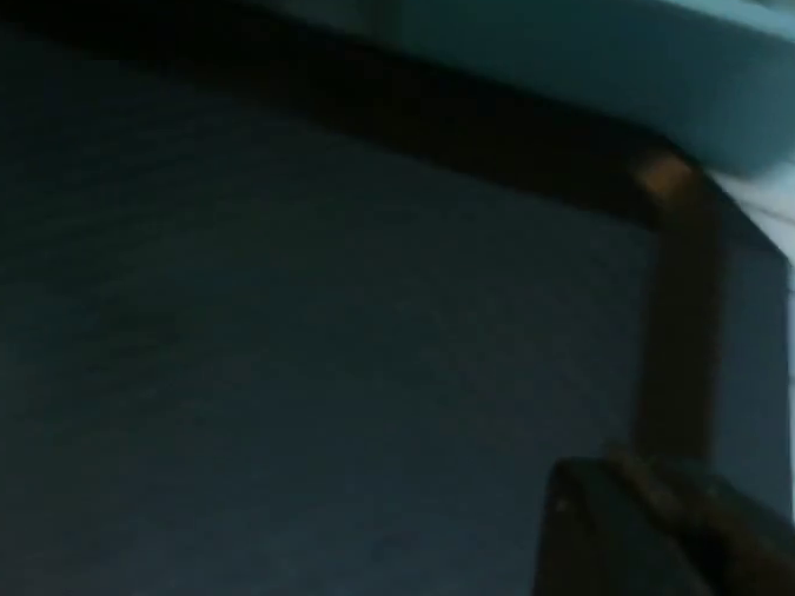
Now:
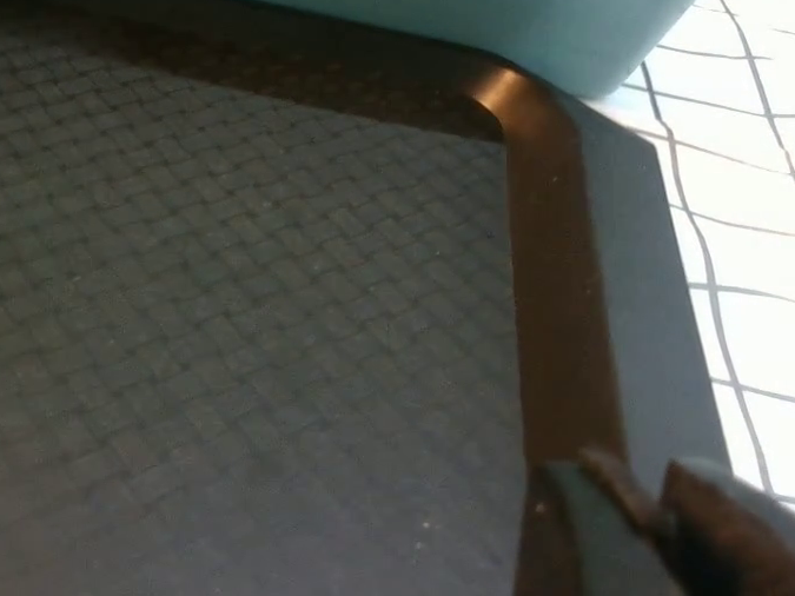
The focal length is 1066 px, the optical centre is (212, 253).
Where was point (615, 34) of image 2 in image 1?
[783, 144]
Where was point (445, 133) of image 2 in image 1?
[599, 215]
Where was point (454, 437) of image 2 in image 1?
hidden
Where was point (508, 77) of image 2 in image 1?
[673, 172]
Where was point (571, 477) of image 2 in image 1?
on the gripper
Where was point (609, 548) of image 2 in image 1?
on the gripper
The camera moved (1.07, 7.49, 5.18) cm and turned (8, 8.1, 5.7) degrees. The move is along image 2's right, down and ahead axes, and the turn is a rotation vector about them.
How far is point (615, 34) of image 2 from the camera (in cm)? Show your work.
Same point in image 1: (783, 144)
Lens distortion: small
Without the rotation = (783, 144) rotated by (-8, -8.1, -5.7) degrees = (593, 250)
Shift in y = 250 - 34 = 216 px
Pixels from centre = 250 - 253 = -3 px
Depth = (focal length * move down - pixels from centre * move ahead) / shift = (1066 * 7.49 - (-3) * 5.18) / 216 = (7984.34 - (-15.54)) / 216 = 7999.88 / 216 = 37.0 cm
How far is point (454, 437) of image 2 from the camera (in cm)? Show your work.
Same point in image 1: hidden, so can't triangulate
Estimated depth ≈ 27.2 cm
